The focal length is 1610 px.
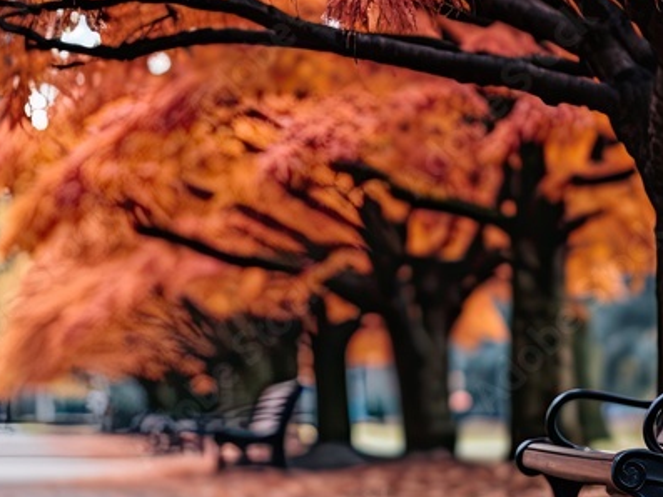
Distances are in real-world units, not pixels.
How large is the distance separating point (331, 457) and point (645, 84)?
42.0ft

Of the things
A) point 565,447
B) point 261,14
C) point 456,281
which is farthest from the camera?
point 456,281

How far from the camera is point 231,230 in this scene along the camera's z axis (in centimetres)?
2045

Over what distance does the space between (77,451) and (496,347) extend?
38.8 meters

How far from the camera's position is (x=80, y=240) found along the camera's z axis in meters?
18.8

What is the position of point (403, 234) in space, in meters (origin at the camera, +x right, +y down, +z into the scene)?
(0.94, -0.19, 21.08)

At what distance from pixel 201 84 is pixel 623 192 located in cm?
520

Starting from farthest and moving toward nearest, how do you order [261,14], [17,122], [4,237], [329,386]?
1. [329,386]
2. [4,237]
3. [17,122]
4. [261,14]

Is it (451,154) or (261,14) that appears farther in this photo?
(451,154)

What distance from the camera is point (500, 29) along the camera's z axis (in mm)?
14003

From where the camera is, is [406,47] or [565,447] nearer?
[565,447]

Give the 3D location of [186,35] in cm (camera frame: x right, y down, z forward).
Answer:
(-78, -114, 868)

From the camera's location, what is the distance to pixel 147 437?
30274 millimetres

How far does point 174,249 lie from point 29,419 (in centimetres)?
5505

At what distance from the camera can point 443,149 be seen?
1685 cm

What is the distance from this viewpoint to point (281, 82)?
15.3m

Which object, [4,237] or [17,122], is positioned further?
[4,237]

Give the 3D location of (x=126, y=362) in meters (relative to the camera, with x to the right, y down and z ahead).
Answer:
(-4.94, 2.76, 38.83)

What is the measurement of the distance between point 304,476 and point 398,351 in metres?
2.86

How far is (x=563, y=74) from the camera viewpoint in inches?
343

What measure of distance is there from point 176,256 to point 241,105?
6796mm

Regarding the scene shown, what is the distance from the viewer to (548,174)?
17.6m

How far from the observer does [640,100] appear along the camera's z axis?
8.58 m
